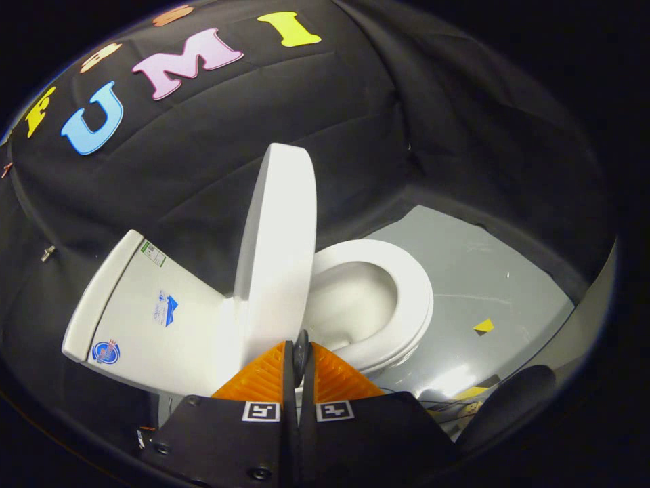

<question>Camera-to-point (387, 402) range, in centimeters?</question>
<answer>6.3</answer>
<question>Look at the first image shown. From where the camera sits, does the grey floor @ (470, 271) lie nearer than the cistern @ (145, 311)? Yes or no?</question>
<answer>No.</answer>
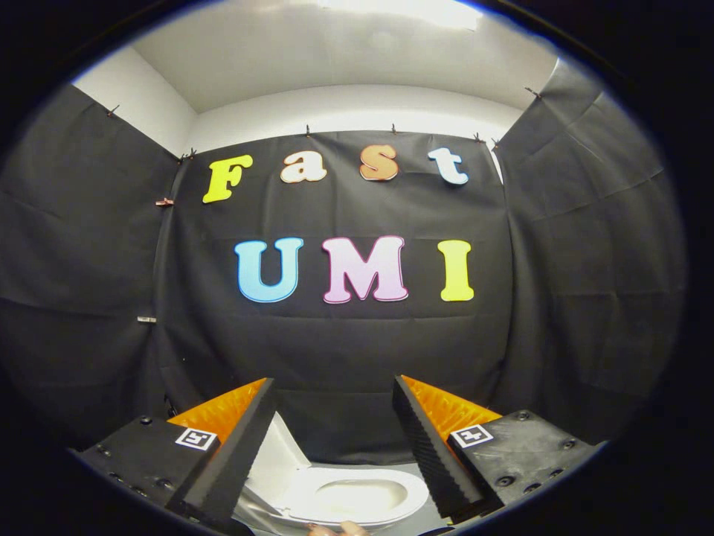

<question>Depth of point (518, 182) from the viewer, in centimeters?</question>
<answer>111.0</answer>
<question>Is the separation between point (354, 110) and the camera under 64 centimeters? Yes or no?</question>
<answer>No.</answer>
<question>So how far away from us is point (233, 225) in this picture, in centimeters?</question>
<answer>112.5</answer>
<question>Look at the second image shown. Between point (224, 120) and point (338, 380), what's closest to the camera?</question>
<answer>point (338, 380)</answer>
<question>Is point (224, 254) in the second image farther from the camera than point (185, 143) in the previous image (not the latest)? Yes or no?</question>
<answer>Yes.</answer>
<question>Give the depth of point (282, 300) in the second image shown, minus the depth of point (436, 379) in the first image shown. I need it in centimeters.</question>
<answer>53.9</answer>
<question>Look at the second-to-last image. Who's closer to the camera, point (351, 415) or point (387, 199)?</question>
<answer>point (351, 415)</answer>
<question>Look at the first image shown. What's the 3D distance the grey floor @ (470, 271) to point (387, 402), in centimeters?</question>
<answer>80.7</answer>
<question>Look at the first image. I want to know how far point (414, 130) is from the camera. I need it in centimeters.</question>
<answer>82.0</answer>
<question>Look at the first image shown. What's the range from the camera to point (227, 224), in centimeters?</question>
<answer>83.7</answer>
